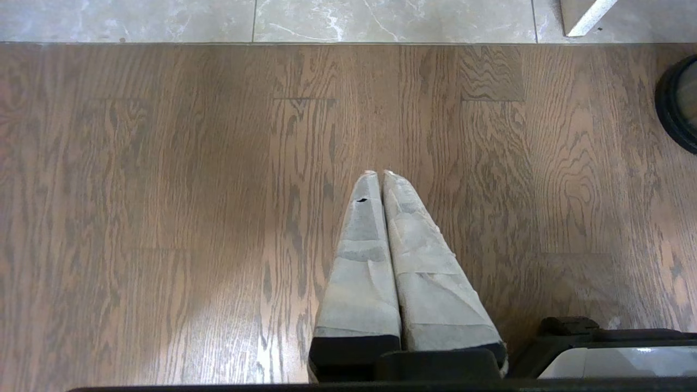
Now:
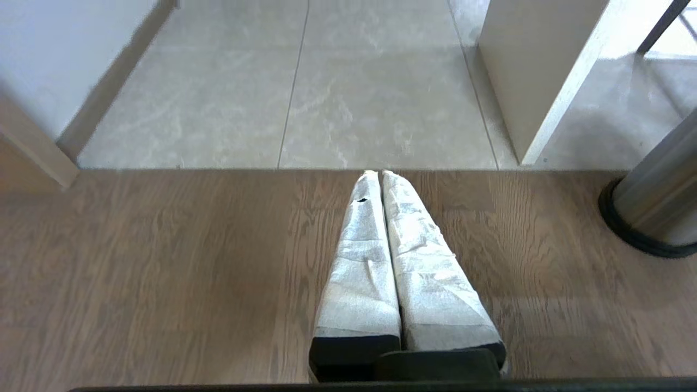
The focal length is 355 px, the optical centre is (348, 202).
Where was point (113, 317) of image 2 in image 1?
[83, 234]
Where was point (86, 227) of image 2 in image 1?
[24, 126]
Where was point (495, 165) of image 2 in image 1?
[534, 37]
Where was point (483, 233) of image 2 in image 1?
[508, 130]
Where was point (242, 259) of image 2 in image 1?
[220, 164]
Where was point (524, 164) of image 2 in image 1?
[571, 36]
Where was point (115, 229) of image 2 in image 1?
[60, 128]
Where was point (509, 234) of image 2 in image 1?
[539, 132]
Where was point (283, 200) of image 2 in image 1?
[263, 86]
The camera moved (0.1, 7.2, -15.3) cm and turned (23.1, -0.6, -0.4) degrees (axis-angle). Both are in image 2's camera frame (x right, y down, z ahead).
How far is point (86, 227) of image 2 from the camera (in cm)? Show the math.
In image 1: (24, 126)
Lens distortion: small
Corrected for the turn = (24, 126) rotated by (-23.1, 0.6, 0.4) degrees = (32, 269)
Shift in x = 32 - 86 = -54 px
Pixels from centre = 32 - 348 = -316 px
Depth = (focal length × move right - pixels from centre × move ahead) / shift = (355 × 0.1 - (-316) × (-15.3)) / (-54) = (35.5 - 4834.8) / (-54) = -4799.3 / (-54) = 88.9 cm
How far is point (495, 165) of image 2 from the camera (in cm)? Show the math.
In image 1: (534, 37)
Lens distortion: small
Corrected for the turn = (534, 37) rotated by (-23.1, 0.6, 0.4) degrees = (522, 191)
Shift in x = 522 - 495 = 27 px
Pixels from centre = 522 - 348 = 174 px
Depth = (focal length × move right - pixels from centre × move ahead) / shift = (355 × 0.1 - 174 × (-15.3)) / 27 = (35.5 - (-2662.2)) / 27 = 2697.7 / 27 = 99.9 cm
